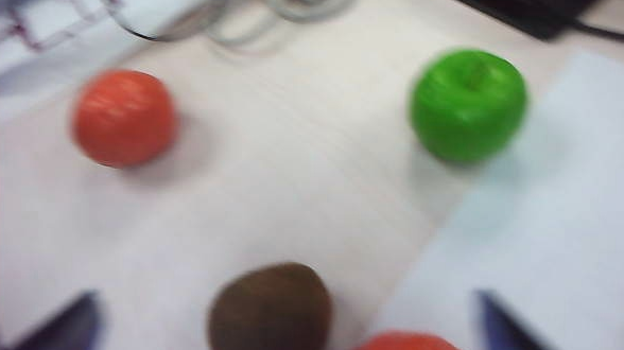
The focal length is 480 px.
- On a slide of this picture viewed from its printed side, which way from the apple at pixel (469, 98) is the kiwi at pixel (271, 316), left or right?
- left
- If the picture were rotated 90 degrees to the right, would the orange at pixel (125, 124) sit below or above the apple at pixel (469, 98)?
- above
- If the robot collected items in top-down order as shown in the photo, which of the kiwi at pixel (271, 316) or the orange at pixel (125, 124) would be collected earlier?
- the orange
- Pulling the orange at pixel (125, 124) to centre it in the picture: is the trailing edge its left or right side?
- left
